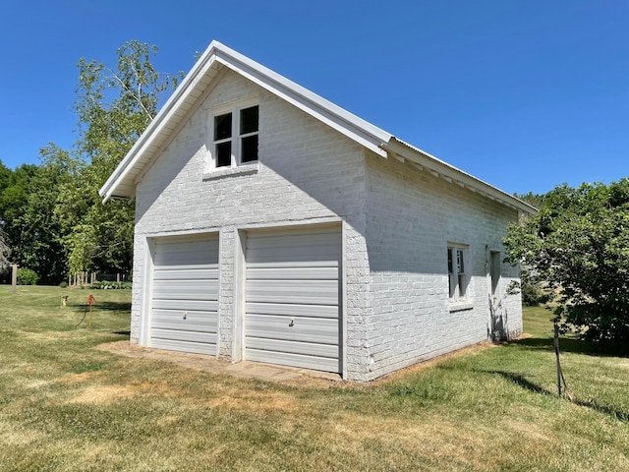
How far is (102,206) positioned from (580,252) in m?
16.3

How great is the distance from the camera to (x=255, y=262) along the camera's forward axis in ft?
28.6

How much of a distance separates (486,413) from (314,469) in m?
2.65

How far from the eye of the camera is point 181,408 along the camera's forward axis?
5.52m

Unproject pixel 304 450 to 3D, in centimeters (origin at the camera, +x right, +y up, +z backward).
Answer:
(-10, -216, -420)

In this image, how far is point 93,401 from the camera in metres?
5.84

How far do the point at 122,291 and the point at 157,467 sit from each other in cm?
3801

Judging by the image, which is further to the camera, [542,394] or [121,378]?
[121,378]

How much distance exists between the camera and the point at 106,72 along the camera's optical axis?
20.9m

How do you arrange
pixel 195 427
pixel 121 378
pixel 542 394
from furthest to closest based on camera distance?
pixel 121 378 > pixel 542 394 > pixel 195 427

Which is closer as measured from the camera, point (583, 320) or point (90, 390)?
point (90, 390)

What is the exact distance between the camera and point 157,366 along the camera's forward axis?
26.5 feet

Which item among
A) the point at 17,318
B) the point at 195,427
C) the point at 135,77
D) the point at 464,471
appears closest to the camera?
the point at 464,471

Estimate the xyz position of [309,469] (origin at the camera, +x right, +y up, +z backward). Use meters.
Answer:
(-0.05, -2.13, -3.81)

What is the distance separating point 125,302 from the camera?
2580 cm

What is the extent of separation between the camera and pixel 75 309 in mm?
20672

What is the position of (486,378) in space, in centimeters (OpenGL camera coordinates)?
(293, -241, -709)

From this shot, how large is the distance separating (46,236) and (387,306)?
5234 centimetres

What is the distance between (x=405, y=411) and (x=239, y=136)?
6475mm

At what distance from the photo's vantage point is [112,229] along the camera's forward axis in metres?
17.6

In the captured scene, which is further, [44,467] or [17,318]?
[17,318]

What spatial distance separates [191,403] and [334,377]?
2555 millimetres

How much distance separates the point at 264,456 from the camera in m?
4.07
